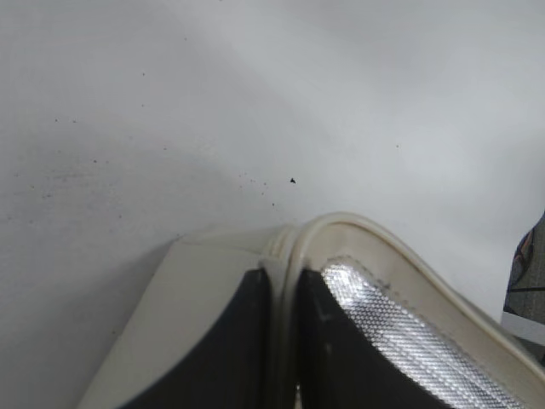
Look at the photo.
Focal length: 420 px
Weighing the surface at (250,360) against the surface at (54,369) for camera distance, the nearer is the surface at (250,360).
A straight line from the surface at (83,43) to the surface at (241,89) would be 9.4 centimeters long.
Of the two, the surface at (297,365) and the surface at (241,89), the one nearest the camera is the surface at (297,365).
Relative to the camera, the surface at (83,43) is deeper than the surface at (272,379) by 13.8 centimeters.
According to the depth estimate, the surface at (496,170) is 33.9 centimeters from the camera.
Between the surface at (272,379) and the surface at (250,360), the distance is 2.9 centimeters.
